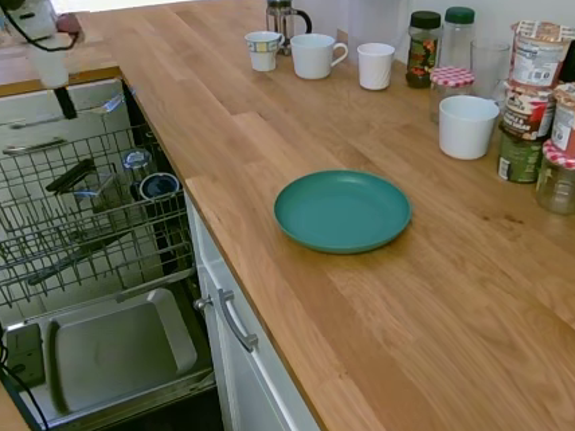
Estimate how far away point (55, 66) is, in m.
0.822
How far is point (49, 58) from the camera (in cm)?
81.3
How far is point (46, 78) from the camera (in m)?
0.823
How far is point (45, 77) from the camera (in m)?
0.822
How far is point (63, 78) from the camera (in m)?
0.837
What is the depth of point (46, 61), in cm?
81.3
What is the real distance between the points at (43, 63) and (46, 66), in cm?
0.5
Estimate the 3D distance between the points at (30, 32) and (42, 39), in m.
0.021
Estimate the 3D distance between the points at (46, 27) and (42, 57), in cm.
4.6
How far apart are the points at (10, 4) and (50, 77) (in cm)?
12.8
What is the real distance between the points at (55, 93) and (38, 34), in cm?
14.7
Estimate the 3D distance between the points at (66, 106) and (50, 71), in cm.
13.6
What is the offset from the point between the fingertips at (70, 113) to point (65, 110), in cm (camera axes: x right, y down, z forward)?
-0.1, -0.2, -1.8
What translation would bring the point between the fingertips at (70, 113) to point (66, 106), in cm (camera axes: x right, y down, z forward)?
0.3, -0.9, -2.1
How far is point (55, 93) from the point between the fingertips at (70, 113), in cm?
5.7
